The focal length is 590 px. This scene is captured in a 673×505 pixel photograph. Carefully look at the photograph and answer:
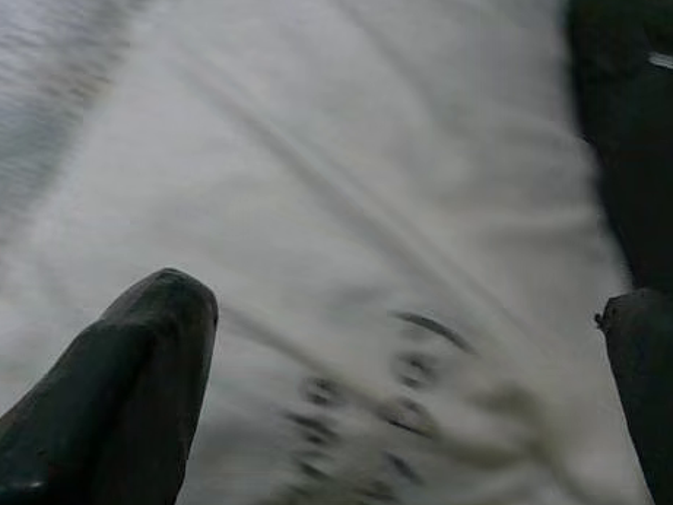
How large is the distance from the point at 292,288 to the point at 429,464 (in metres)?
0.10

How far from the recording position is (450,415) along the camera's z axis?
0.25 meters

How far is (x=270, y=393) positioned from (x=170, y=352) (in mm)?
177

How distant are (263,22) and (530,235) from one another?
0.19m

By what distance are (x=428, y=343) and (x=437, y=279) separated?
2.9 centimetres

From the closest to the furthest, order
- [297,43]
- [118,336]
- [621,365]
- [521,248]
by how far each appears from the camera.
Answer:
[118,336] → [621,365] → [521,248] → [297,43]

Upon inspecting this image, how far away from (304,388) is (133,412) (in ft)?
0.61

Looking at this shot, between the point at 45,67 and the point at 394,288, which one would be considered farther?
the point at 45,67

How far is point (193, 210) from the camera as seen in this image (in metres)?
0.27

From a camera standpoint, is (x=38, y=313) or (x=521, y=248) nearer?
(x=38, y=313)

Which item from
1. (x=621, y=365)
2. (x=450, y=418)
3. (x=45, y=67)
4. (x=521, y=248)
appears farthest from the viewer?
(x=45, y=67)

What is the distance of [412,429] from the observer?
10.02 inches

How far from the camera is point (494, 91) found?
1.148ft

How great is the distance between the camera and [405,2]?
37.2cm

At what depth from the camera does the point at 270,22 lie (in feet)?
1.12

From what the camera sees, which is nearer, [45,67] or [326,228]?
[326,228]

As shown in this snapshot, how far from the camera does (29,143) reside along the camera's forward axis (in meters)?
0.41

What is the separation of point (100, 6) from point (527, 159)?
0.40 meters

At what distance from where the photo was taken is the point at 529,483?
261mm

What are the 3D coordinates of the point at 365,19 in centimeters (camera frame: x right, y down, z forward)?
(1.8, -13.4, 34.9)

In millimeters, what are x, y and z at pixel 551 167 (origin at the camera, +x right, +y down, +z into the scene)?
(124, -49, 340)

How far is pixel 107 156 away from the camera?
0.30m

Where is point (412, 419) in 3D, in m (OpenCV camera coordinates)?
(0.033, 0.072, 0.253)
